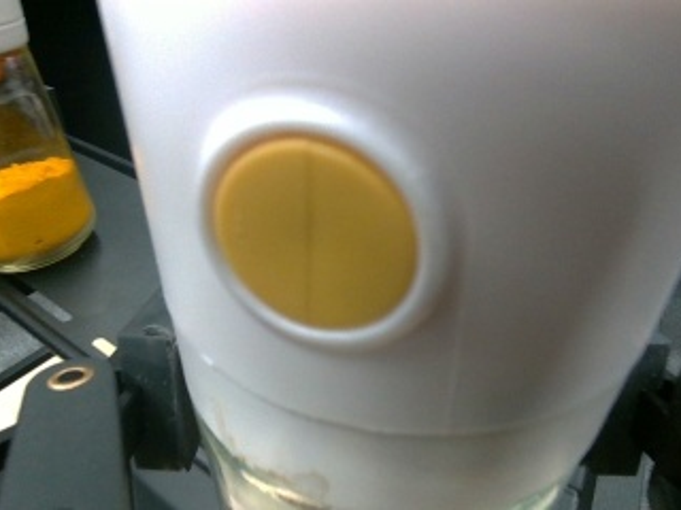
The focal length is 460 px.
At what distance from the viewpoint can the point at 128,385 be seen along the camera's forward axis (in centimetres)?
7.3

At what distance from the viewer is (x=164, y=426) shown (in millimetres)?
75

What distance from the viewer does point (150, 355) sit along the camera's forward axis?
0.072 metres

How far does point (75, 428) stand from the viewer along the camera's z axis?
58 mm

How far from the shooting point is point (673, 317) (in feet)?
5.199
